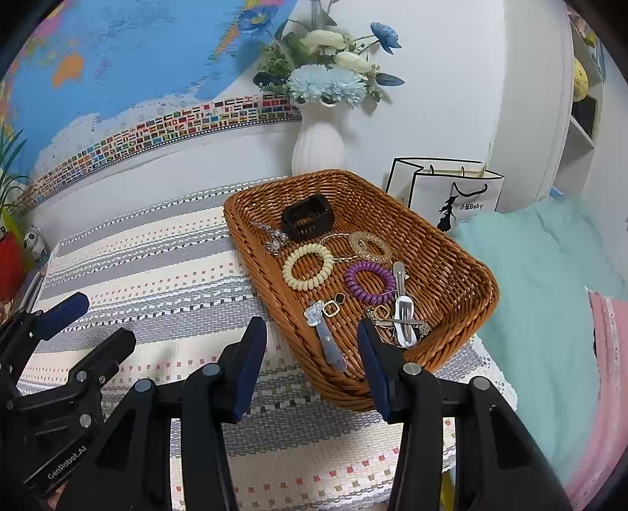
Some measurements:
quick check: pixel (222, 90) or pixel (263, 145) closer to cam? Answer in a sentence. Pixel (222, 90) is in front.
Does the camera see pixel (196, 178) from a shorter distance than pixel (291, 397)? no
Depth-wise, which is further back, pixel (411, 66) or pixel (176, 396)? Tell me briefly. Pixel (411, 66).
Distance from camera to pixel (316, 175): does it exceed 30 in? no
Estimate the real-world distance between pixel (222, 90) and pixel (263, 145). Measure in inches. Roughly is fine. Tell me briefly. Approximately 5 in.
What's the length of the vector from pixel (291, 397) to pixel (411, 66) in inches? Roughly is fine. Tell me briefly. Roughly 23 in in a straight line.
